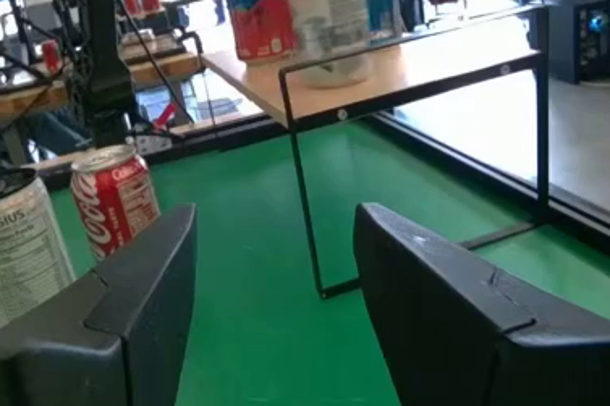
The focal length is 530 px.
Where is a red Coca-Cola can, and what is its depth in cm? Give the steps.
Location: (114, 190)
Edge pixels: (78, 211), (152, 187)
Apparent span = sqrt((152 - 78)^2 + (211 - 187)^2) = 78 px
Real span ≈ 6.5 cm
Depth = focal length * real span / apparent span = 530 * 6.5 / 78 = 44.2 cm
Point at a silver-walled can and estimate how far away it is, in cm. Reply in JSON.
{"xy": [5, 227], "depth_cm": 33.4}
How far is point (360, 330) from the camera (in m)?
0.376
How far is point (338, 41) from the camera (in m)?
0.412
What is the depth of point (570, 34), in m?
3.162
